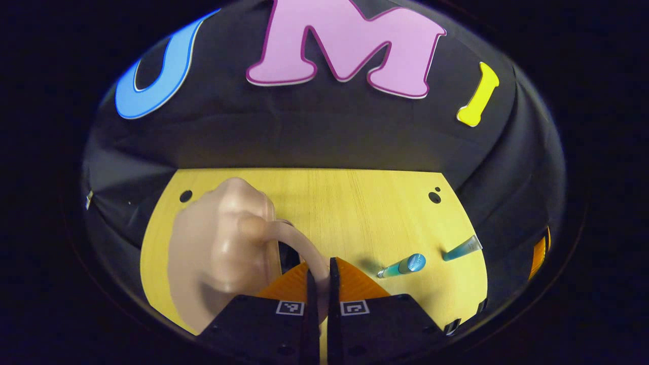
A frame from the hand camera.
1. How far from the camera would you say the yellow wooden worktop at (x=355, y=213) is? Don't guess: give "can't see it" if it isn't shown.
435mm
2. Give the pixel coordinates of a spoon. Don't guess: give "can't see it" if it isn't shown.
can't see it
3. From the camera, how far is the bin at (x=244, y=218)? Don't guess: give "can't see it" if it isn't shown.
can't see it
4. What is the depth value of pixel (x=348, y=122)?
334mm
